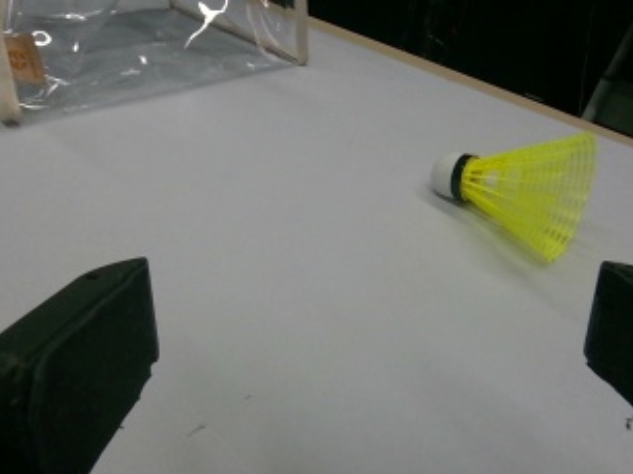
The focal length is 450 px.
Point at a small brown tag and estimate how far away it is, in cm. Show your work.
Location: (23, 54)
Endpoints: (19, 35), (31, 83)
Span in the image = √((31 - 19)² + (83 - 35)²) = 49 px
True span ≈ 3.0 cm
Depth = focal length · true span / span in the image = 450 · 3.0 / 49 = 27.6 cm
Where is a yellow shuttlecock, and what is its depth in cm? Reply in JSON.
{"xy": [526, 185], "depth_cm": 22.3}
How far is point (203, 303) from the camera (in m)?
0.18
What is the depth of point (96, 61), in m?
0.36
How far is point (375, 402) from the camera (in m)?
0.16
